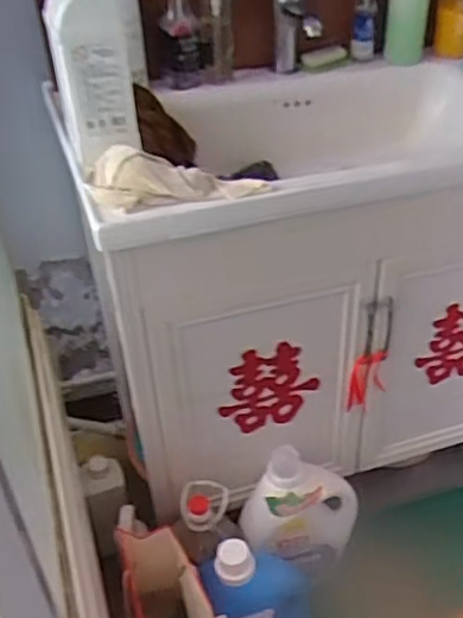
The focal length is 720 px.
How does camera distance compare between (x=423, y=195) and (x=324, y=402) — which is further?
(x=324, y=402)

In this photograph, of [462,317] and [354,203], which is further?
[462,317]

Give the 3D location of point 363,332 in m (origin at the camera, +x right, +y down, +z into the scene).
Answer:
(0.213, 0.037, 1.149)

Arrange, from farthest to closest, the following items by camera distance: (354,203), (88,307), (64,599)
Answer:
1. (88,307)
2. (354,203)
3. (64,599)

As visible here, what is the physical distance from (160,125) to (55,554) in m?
0.649

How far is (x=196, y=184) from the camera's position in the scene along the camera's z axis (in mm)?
947

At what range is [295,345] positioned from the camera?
1129 millimetres

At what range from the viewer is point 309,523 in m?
1.190

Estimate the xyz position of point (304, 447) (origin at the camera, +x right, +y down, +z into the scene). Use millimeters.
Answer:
(129, 246, 1258)

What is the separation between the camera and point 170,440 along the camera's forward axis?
1.165 m

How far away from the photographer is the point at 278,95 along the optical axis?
1.264 meters

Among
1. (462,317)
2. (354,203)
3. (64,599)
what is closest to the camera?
(64,599)

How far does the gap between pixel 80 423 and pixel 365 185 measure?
3.091 ft

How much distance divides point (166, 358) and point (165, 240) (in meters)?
0.215

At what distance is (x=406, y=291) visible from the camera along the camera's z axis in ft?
3.700

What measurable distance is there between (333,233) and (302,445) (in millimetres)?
432

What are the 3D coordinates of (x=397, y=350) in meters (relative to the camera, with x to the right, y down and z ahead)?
(0.279, 0.069, 1.199)

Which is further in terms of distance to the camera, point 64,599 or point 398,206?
point 398,206

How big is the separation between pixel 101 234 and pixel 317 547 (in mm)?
679

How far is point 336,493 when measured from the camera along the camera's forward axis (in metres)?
1.214

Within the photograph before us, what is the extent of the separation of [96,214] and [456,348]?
67.3cm

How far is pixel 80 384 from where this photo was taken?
162.9cm

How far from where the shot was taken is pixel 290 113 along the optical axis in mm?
1268
